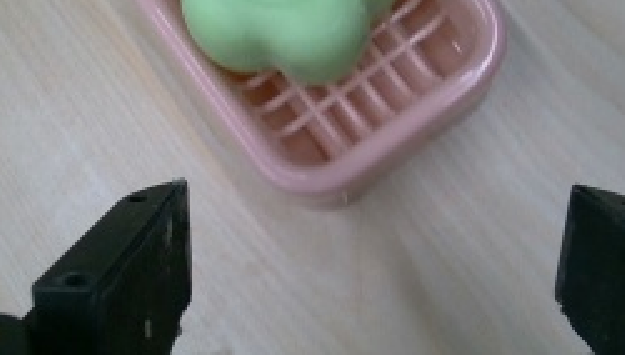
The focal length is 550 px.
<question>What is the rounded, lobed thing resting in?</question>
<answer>A pink dish</answer>
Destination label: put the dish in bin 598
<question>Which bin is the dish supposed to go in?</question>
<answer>The dish should go in bin 598.</answer>
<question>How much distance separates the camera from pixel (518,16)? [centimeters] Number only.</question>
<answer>18.6</answer>
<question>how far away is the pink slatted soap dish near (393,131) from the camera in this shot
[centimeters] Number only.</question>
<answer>15.3</answer>
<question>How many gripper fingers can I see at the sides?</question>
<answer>There are two gripper fingers.</answer>
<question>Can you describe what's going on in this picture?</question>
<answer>A pink plastic dish with a grid-like bottom sits on a pale wood-grain surface, holding a smooth, rounded green object. Black gripper fingers reach in from the left and right edges. The picture is a little blurry.</answer>
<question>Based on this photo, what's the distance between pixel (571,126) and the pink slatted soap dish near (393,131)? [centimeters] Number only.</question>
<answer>6.9</answer>
